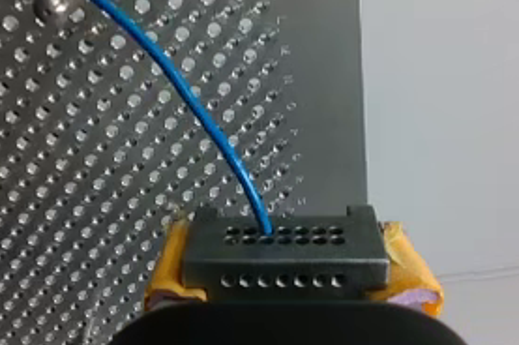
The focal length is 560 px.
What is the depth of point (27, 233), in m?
0.422
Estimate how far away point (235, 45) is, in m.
0.361
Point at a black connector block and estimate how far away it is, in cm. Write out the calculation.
Pixel: (287, 250)
Edges: (184, 252), (385, 252)
Span in the image = 385 - 184 = 201 px
Physical span ≈ 4.0 cm
Depth = focal length × physical span / span in the image = 560 × 4.0 / 201 = 11.1 cm
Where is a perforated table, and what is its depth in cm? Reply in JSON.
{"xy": [14, 203], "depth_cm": 40.8}
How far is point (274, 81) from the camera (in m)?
0.375
